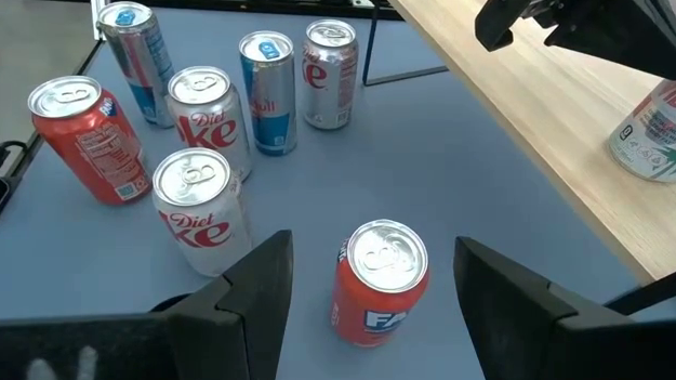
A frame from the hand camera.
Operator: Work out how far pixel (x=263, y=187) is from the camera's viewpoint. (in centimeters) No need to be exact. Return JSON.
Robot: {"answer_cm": 41}
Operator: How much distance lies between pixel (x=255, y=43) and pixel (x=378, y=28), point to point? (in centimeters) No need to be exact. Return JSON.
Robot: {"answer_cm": 38}
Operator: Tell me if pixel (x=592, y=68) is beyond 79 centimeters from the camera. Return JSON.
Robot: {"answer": false}
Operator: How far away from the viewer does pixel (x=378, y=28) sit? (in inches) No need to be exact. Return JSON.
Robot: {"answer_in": 26}
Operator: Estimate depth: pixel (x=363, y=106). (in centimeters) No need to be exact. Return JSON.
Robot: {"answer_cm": 51}
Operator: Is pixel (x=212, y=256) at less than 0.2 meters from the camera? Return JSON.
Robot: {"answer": false}
